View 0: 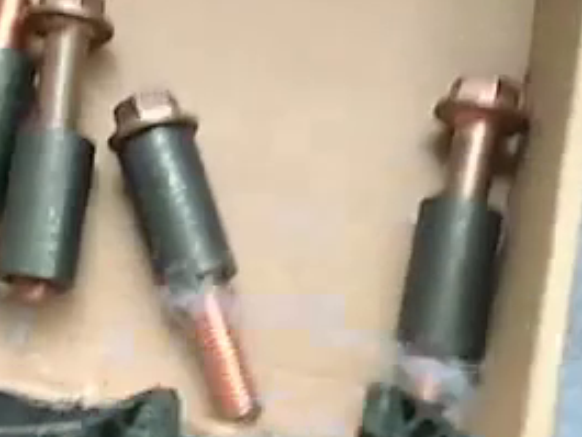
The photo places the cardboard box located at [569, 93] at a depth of 18cm.
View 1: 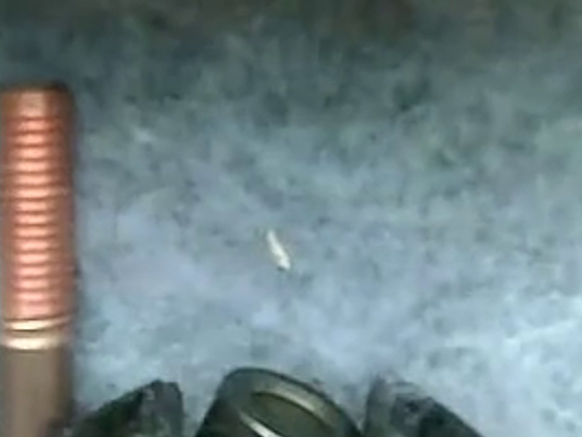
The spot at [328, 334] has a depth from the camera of 12cm.
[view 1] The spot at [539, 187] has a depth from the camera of 11cm.
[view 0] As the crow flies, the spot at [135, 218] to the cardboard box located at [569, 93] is 10cm.
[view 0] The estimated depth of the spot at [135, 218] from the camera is 22cm.
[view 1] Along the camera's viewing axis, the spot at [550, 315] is 12cm out.
